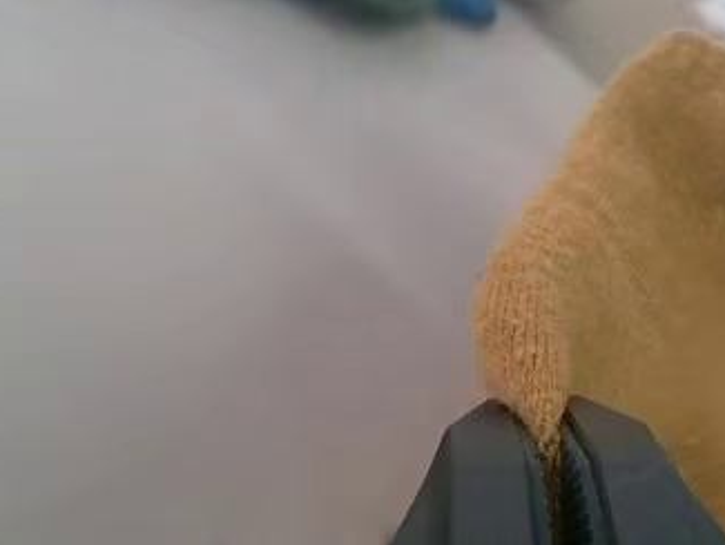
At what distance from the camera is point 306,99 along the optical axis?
249mm

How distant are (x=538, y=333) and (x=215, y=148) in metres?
0.134

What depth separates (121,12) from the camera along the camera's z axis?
23.0 centimetres

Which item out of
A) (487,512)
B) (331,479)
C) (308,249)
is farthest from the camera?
(308,249)

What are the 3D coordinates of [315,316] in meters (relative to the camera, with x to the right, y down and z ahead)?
(-0.010, 0.010, 0.194)

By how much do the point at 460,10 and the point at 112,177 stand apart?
0.638 feet

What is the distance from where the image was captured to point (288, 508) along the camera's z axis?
0.159m

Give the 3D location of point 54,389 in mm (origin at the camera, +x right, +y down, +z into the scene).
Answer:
(-51, 20, 151)

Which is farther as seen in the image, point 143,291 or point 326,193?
point 326,193

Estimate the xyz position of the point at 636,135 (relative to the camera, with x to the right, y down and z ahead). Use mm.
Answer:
(49, -25, 158)

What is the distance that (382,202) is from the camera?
23.6 cm

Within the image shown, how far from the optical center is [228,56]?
24.3 centimetres

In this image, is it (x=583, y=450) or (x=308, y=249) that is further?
(x=308, y=249)

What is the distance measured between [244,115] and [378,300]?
0.060 metres

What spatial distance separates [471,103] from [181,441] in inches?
7.17

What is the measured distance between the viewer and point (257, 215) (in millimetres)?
207

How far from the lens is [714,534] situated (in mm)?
68

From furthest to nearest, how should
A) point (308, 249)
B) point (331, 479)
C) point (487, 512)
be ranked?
point (308, 249)
point (331, 479)
point (487, 512)

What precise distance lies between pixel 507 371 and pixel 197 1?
188mm

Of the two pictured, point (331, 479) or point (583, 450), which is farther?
point (331, 479)

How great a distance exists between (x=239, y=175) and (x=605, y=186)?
3.90 inches

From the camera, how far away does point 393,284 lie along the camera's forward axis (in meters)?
0.216

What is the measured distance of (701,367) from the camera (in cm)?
15.9
